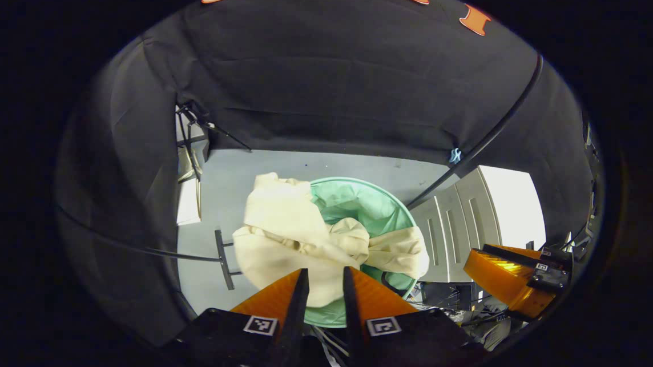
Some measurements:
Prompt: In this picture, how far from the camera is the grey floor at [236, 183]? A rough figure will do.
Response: 82 cm.

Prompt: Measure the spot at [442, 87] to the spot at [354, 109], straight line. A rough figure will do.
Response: approx 43 cm

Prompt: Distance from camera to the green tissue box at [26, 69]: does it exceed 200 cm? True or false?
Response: I don't see any green tissue box in this image.

